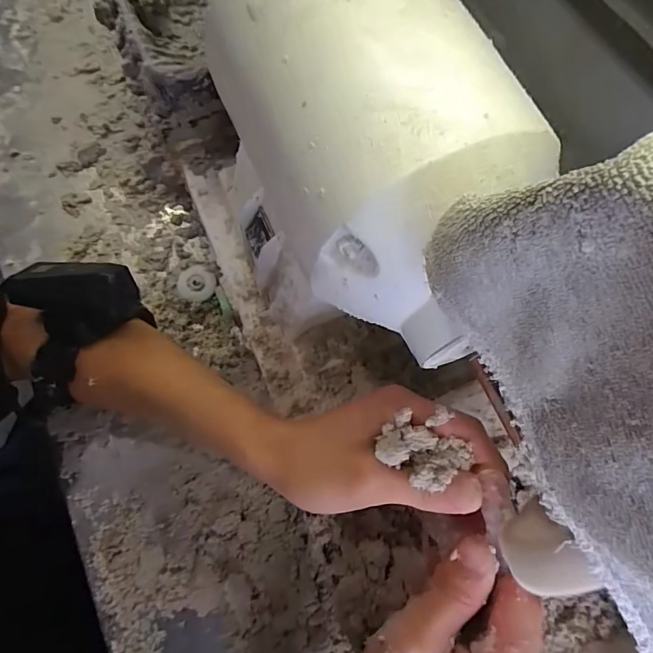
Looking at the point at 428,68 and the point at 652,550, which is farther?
the point at 428,68

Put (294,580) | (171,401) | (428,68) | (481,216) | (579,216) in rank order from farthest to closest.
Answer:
1. (294,580)
2. (171,401)
3. (428,68)
4. (481,216)
5. (579,216)

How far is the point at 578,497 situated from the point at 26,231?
473 mm

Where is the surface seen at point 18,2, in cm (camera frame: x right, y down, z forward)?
(-34.3, -36.1, 50.7)

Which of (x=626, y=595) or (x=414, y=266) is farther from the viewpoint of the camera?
(x=414, y=266)

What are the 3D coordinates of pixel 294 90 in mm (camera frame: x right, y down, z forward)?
(-13, -97, 187)

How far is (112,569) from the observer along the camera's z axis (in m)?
0.33

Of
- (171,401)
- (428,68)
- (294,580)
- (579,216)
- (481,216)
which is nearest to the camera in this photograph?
(579,216)

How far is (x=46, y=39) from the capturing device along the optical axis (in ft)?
1.61

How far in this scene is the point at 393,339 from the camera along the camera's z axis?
312mm

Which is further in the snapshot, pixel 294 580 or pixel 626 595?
pixel 294 580

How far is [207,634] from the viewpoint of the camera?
32.3 cm

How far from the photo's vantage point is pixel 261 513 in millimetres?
341

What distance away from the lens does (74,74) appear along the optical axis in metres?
0.48

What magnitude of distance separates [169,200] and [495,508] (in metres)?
0.38

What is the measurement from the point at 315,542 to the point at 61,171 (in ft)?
1.35

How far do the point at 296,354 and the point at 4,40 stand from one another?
19.44 inches

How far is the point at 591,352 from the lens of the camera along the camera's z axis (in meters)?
0.11

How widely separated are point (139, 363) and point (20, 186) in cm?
28.2

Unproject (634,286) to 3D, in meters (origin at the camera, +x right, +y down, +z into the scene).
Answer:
(0.064, -0.008, 0.094)

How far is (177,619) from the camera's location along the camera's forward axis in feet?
1.07

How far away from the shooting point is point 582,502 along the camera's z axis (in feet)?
0.42

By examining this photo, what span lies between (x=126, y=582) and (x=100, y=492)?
0.07 metres
